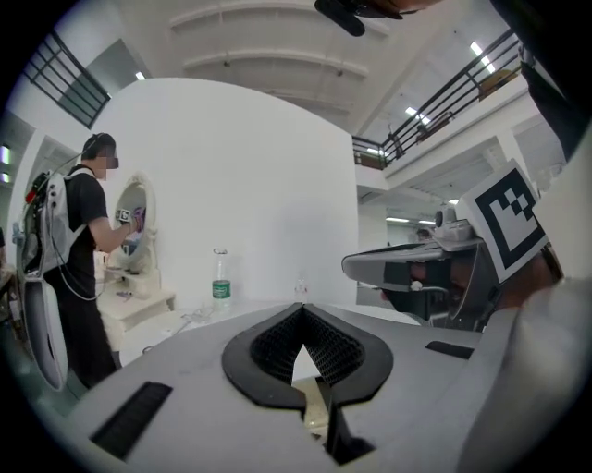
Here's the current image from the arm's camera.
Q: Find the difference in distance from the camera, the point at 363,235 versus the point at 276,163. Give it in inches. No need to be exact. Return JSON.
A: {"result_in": 117}
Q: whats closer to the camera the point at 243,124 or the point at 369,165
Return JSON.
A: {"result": "point at 243,124"}
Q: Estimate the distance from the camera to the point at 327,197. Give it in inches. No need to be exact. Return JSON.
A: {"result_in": 35}
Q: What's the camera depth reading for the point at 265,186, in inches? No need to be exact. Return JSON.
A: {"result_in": 33}
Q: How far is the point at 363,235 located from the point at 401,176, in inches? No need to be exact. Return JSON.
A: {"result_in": 76}
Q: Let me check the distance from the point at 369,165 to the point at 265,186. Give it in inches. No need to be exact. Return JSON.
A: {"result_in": 122}
